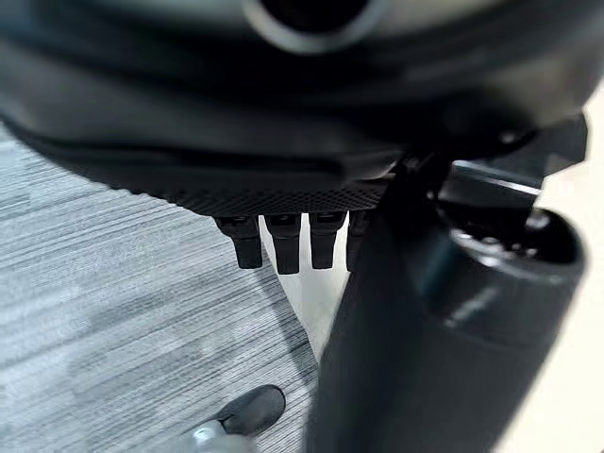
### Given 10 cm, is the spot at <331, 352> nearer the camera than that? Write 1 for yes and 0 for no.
1

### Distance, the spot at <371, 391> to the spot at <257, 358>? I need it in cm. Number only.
58.5

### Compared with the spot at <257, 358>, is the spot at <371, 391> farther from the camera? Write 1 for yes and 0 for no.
0

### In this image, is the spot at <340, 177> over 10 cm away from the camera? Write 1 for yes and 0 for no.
0

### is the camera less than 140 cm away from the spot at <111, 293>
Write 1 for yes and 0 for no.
1

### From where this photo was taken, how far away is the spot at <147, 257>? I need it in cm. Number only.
64.0

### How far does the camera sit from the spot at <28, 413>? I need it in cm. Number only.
51.1

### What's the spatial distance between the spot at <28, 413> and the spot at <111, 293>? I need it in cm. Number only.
24.5

